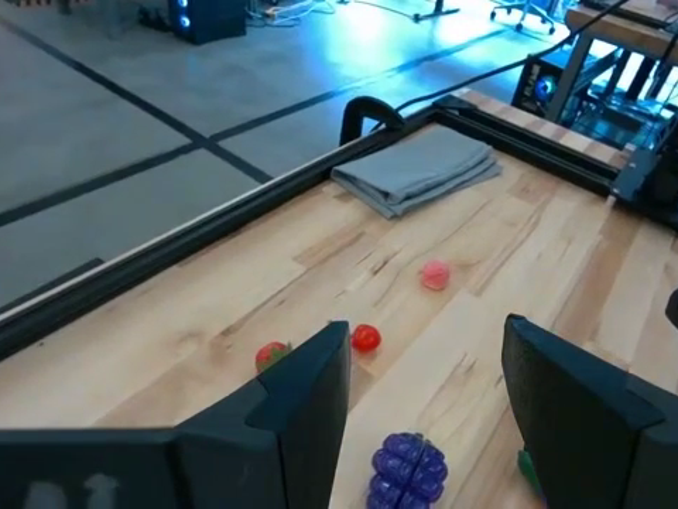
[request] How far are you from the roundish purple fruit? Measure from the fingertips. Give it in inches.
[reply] 8.3 in
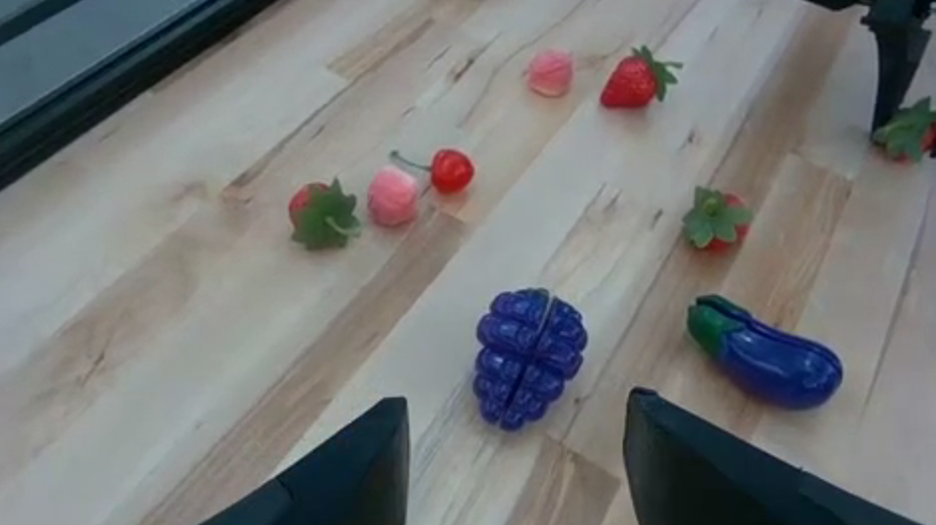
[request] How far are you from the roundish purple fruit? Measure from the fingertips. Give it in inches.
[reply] 6.8 in
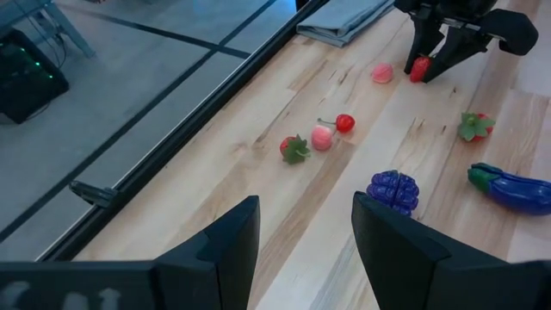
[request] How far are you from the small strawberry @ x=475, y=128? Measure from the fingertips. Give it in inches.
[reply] 11.9 in
